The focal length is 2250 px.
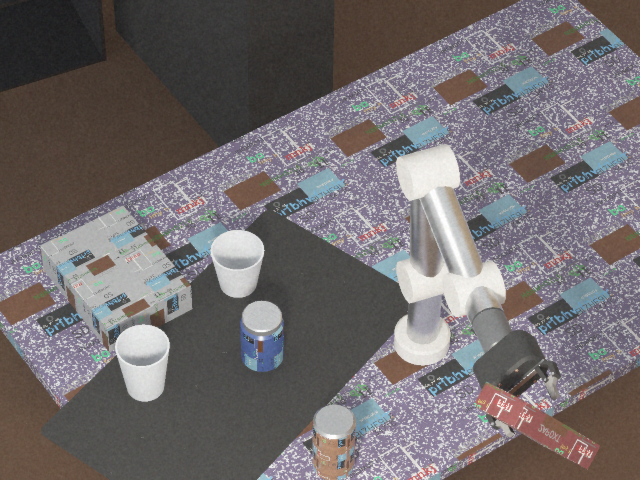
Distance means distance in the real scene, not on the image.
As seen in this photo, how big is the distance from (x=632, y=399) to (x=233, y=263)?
1202mm

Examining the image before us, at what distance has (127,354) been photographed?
3617 mm

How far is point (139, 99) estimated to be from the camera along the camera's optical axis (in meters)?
5.20

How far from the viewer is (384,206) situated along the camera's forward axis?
3.91 metres

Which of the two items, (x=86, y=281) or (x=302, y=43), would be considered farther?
(x=302, y=43)

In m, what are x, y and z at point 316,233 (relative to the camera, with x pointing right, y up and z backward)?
(-0.006, 0.011, -3.865)

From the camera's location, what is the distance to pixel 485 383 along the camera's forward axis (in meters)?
3.22

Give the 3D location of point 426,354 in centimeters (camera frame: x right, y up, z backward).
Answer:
(17.3, -18.6, -365.7)

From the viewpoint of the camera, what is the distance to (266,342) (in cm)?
360.5

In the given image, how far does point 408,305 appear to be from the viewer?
11.888 ft

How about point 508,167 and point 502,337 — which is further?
point 508,167

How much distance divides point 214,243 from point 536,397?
589 mm

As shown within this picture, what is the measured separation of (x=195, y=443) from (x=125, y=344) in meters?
0.20

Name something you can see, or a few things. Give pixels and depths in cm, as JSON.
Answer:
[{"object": "box", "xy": [536, 425], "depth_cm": 317.6}]

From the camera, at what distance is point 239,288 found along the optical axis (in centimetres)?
374.5

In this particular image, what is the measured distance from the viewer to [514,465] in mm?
4542

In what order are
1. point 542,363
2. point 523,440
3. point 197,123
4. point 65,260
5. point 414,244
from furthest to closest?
point 197,123, point 523,440, point 65,260, point 414,244, point 542,363

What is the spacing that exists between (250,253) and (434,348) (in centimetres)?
35.8
